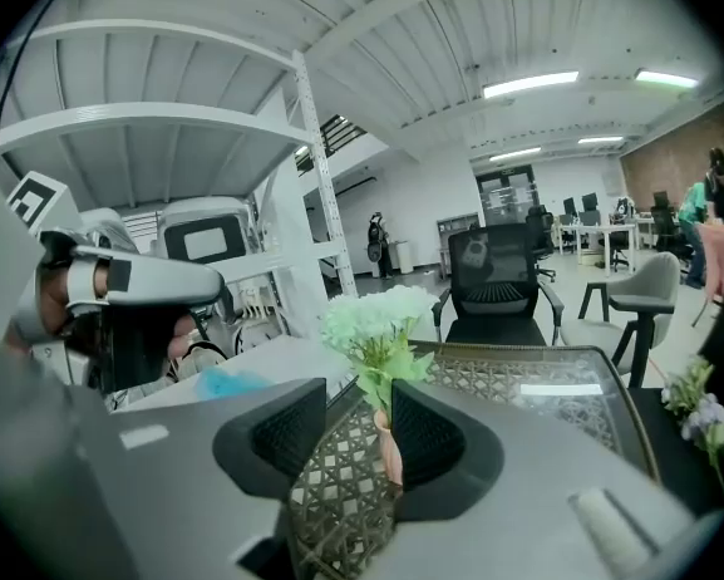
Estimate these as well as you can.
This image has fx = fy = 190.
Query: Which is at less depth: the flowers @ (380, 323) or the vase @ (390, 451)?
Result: flowers
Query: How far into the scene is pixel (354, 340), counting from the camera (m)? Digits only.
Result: 0.173
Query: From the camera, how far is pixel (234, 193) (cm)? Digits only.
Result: 80.8
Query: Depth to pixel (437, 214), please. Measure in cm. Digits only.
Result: 373.1
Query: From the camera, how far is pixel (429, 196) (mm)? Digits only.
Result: 3713
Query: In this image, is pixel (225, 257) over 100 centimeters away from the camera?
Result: no
